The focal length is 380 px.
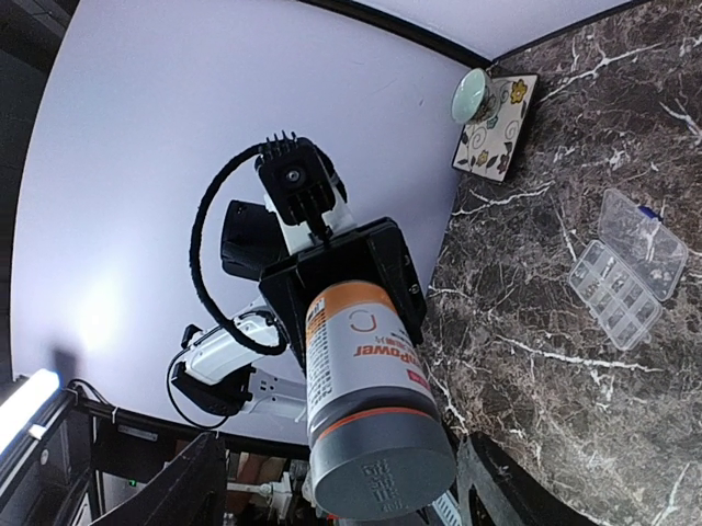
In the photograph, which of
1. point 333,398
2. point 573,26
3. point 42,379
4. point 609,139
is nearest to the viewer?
point 333,398

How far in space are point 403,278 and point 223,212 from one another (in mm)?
599

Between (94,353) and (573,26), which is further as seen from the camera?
(94,353)

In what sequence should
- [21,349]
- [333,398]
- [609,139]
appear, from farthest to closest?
1. [21,349]
2. [609,139]
3. [333,398]

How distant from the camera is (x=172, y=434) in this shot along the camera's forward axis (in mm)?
761

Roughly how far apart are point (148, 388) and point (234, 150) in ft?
1.828

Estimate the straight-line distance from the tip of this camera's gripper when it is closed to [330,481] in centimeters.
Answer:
2.5

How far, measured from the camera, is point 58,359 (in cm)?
68.5

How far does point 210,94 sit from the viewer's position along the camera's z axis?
0.669m

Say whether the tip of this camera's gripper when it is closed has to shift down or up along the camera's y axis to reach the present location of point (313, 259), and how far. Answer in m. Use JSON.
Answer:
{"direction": "up", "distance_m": 0.055}

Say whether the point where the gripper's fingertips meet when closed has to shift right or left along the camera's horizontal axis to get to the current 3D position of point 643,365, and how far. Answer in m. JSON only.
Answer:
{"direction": "right", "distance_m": 0.306}

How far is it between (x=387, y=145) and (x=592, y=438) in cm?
65.8

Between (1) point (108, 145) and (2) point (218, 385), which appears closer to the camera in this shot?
(2) point (218, 385)

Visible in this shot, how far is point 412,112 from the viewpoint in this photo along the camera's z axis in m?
0.767

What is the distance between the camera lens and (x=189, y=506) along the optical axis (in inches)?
2.71

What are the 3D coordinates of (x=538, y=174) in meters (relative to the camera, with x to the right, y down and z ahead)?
(0.306, -0.138, 0.518)

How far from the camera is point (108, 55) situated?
0.596 m

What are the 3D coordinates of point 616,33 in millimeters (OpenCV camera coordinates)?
(393, -328, 363)

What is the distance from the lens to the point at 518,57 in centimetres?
60.4

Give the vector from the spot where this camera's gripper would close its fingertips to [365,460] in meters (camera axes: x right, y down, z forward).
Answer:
(0.007, 0.010, 0.013)

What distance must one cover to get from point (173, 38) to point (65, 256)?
0.512 metres

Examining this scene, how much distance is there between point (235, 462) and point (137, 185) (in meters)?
0.782

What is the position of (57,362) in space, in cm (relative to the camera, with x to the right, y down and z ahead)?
(-66.1, 22.9, 68.5)

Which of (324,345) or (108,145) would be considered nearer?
(324,345)

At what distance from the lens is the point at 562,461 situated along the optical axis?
1.128 feet

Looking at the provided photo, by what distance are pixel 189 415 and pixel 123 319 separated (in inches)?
10.43

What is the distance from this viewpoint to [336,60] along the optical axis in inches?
27.99
